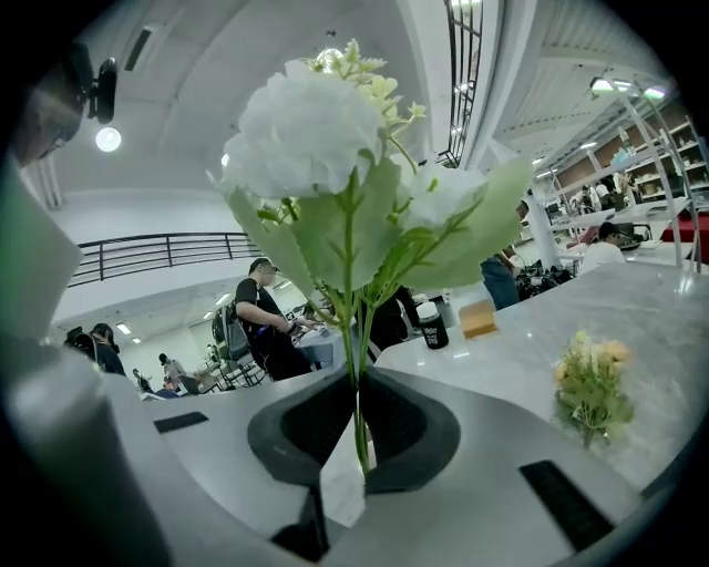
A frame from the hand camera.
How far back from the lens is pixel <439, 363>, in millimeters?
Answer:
455 mm
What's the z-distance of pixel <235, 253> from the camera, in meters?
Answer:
3.886 m
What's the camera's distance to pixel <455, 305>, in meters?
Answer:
2.803 m
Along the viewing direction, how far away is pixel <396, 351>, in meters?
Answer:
0.651 m
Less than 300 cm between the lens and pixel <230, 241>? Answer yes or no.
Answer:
No
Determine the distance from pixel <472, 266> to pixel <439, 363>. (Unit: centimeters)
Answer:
47.7 cm
